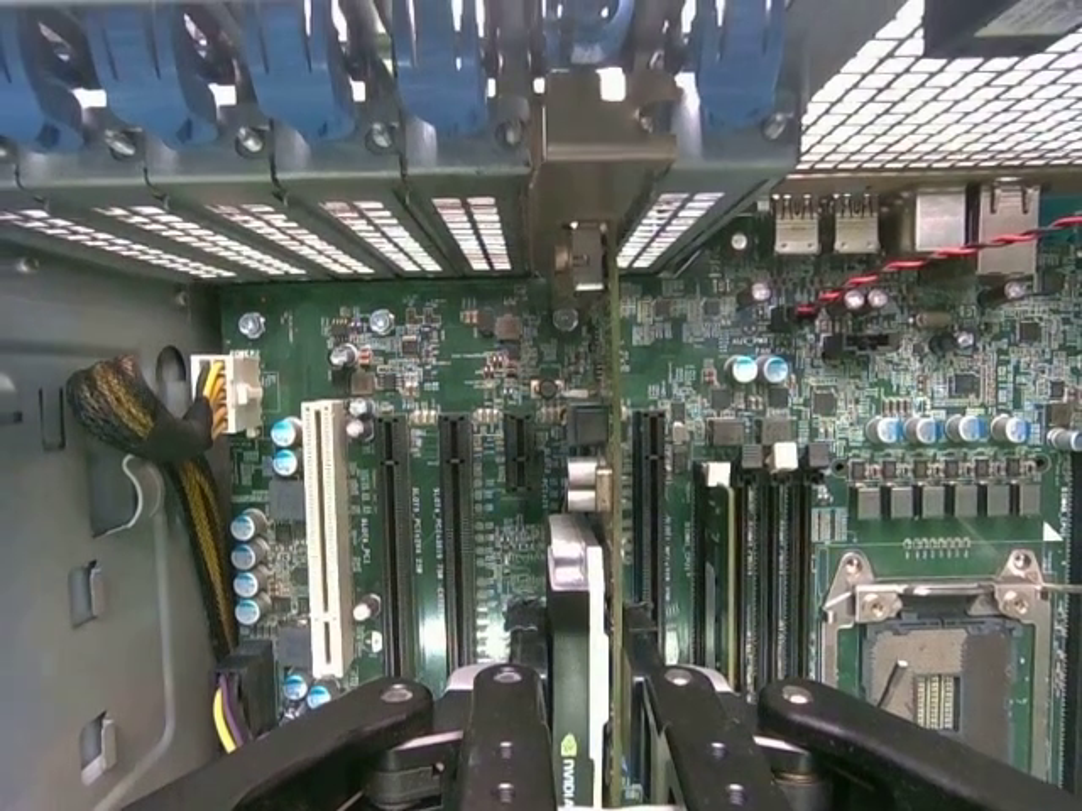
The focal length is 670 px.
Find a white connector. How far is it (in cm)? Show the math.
Pixel: (322, 414)
Edges: (321, 400), (334, 675)
Size in pixels = √((334 - 321)² + (675 - 400)²) = 275 px
Real size ≈ 8.5 cm
Depth = focal length · real size / size in pixels = 670 · 8.5 / 275 = 20.7 cm
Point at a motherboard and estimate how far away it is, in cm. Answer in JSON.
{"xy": [842, 489], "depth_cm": 21.5}
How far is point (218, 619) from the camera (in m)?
0.211
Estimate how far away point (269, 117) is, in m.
0.101
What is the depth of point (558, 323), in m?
0.210
